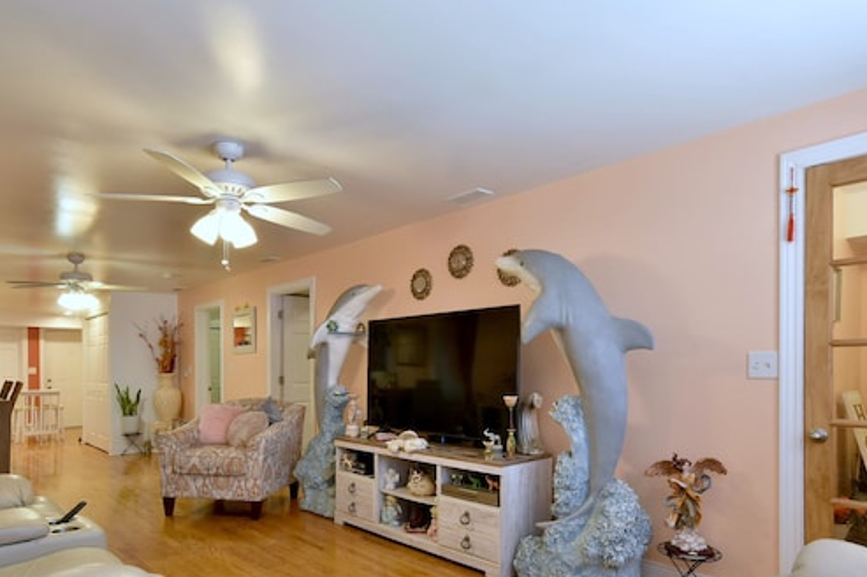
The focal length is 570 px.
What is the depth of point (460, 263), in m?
4.025
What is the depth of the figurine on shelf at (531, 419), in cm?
336.7
